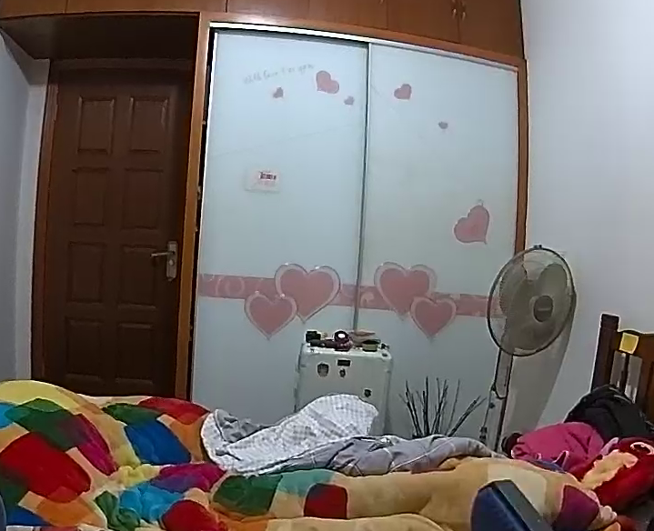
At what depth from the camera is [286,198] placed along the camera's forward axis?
243.9cm

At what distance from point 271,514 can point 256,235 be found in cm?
158.4

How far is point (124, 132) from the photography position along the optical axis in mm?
2881

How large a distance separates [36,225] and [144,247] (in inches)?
24.96

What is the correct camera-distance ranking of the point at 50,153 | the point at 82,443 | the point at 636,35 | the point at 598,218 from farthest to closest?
1. the point at 50,153
2. the point at 598,218
3. the point at 636,35
4. the point at 82,443

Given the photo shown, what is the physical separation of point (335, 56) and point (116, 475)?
80.90 inches

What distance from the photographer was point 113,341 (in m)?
2.888

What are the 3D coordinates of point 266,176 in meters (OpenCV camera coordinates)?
(-0.260, -0.390, 2.424)

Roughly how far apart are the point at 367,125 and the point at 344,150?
163 mm

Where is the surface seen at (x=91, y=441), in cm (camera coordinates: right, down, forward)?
(-47.4, 35.5, 102.4)

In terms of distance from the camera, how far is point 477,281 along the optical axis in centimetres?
256.8

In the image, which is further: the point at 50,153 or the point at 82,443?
the point at 50,153

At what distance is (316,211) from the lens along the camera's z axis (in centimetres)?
246.0

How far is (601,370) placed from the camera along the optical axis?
1.792 meters

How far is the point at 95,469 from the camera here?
0.946 m

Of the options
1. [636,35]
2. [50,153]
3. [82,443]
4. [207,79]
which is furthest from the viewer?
[50,153]

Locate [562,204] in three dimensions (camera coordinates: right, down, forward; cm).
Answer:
(102.9, -28.3, 227.7)

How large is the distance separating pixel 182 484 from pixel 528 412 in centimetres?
185.3

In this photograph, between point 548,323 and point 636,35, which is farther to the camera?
point 548,323

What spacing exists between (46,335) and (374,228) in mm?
1875

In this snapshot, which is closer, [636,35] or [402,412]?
[636,35]

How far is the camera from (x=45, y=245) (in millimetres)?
2813

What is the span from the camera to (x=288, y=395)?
244.0 cm
